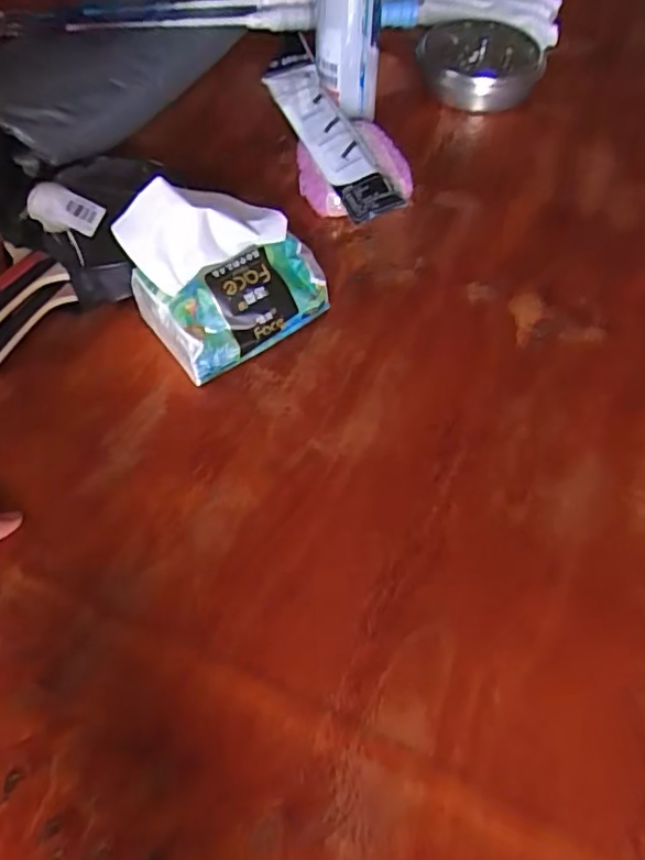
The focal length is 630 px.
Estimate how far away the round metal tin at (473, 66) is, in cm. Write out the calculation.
Edge pixels: (417, 62), (546, 62)
Physical size ≈ 15.4 cm
Size in pixels = 546 − 417 = 129 px
Depth = focal length × physical size / size in pixels = 630 × 15.4 / 129 = 75.2 cm
